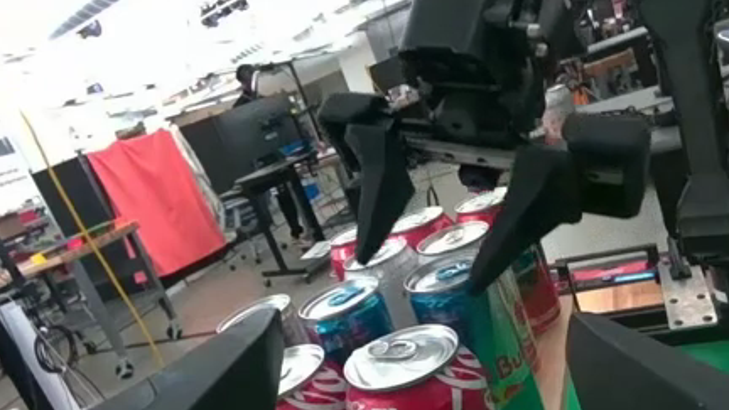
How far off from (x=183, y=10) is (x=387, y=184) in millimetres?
5427

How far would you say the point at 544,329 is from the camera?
1.486 feet

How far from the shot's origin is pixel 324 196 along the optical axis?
16.290 feet

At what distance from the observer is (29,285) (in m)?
2.991

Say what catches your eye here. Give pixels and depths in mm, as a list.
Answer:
- blue-topped can [454, 294]: 289 mm

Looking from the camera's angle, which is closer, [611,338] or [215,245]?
[611,338]

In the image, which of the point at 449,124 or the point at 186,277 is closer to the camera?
the point at 449,124

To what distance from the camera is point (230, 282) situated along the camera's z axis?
4736 millimetres

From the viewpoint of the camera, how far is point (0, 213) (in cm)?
470.3

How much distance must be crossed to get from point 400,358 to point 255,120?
415.1cm

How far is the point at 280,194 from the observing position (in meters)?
4.511

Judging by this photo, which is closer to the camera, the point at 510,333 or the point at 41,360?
the point at 510,333

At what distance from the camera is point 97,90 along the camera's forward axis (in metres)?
5.051

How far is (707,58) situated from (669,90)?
45 millimetres

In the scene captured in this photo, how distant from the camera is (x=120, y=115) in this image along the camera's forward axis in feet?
16.834

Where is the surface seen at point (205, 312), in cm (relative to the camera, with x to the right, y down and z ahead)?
(-121.3, 82.8, 415.1)

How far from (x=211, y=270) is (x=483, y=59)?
17.319 feet

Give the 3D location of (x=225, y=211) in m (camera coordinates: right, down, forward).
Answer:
(-1.345, 0.073, 5.339)
